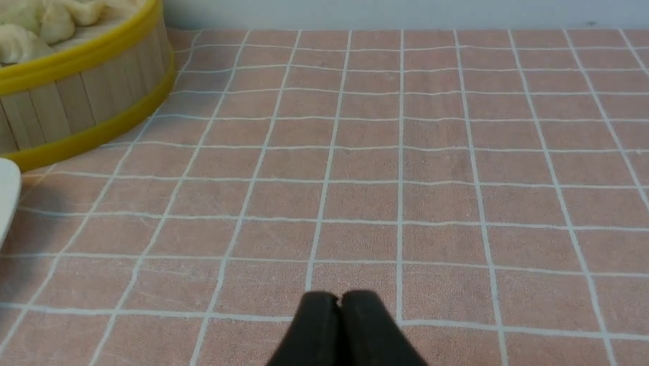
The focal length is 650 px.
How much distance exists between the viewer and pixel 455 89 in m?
0.507

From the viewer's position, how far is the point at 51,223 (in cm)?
38.7

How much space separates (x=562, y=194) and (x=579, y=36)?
23.6cm

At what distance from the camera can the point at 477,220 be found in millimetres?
380

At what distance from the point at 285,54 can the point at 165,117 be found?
135 mm

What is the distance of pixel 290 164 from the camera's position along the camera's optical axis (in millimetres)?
430

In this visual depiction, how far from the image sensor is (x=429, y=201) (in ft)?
1.293

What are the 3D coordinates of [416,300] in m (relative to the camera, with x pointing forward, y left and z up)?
(0.330, -0.046, -0.059)

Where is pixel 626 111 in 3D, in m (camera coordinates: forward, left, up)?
(0.473, -0.217, 0.051)

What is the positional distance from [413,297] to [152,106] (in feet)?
0.862

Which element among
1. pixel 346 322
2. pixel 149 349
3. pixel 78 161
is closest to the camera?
pixel 346 322

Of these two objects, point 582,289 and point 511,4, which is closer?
point 582,289

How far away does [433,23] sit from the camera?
1.953 feet

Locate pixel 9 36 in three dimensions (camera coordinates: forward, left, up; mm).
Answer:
(488, 241, 112)

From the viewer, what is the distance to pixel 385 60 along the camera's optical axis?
0.552m

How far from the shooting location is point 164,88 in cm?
50.5

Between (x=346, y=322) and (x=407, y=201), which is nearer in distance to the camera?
(x=346, y=322)

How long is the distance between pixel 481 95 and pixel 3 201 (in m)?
0.341

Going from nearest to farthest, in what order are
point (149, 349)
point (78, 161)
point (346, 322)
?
point (346, 322), point (149, 349), point (78, 161)

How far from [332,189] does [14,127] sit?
0.209 m

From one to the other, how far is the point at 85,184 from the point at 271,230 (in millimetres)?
136

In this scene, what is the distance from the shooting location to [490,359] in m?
0.300

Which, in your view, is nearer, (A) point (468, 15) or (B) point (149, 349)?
(B) point (149, 349)
